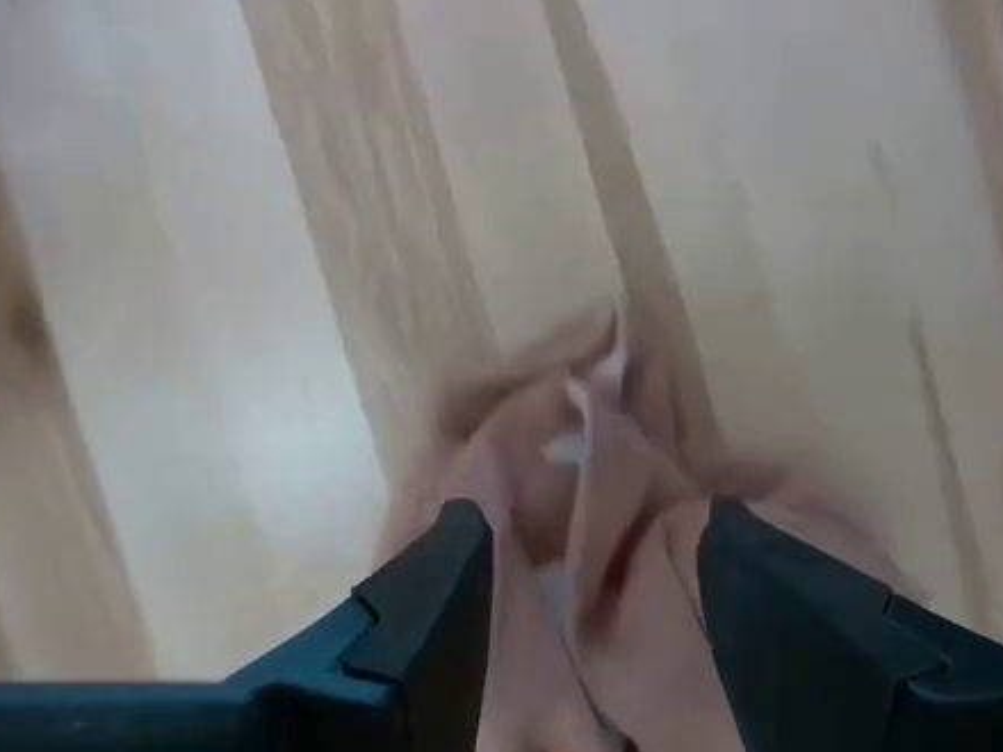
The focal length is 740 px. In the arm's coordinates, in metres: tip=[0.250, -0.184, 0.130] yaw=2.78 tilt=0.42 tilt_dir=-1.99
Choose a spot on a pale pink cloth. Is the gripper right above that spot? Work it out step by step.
Pale pink cloth: at (566, 447)
Where the gripper would land: (557, 508)
Gap right in the picture ≈ 0.003 m
Gap up in the picture ≈ 0.016 m
Picture right, in the arm's axes = (cos(yaw), sin(yaw)) = (cos(2.78), sin(2.78)) = (-0.935, 0.354)
Picture up, in the arm's axes = (-sin(yaw), cos(yaw)) = (-0.354, -0.935)
Move = gap right × picture right + gap up × picture up = 0.003 × (-0.935, 0.354) + 0.016 × (-0.354, -0.935) = (-0.008, -0.014) m
New position = tip + move = (0.250, -0.184) + (-0.008, -0.014) = (0.242, -0.198) m
Length of the move = √((-0.008)² + (-0.014)²) = 0.016 m
Lined up (within 0.02 m)? 0.016 < 0.02, so yes
